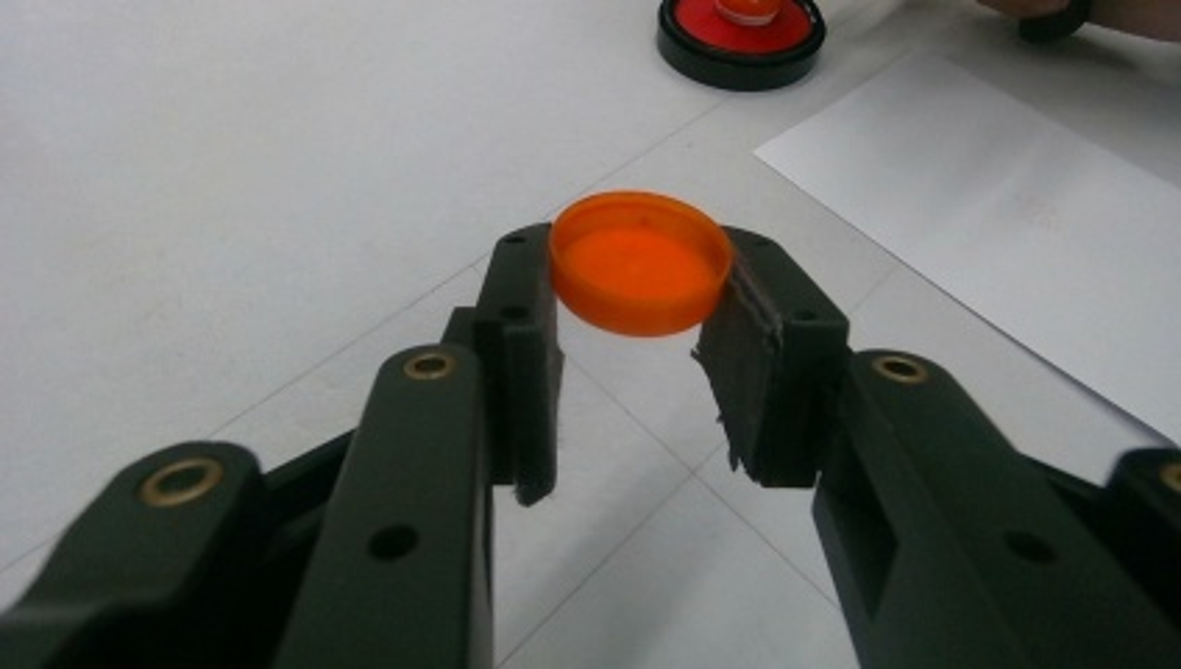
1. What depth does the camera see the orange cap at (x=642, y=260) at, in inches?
Roughly 4.4 inches
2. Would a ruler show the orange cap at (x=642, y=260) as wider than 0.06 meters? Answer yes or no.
No
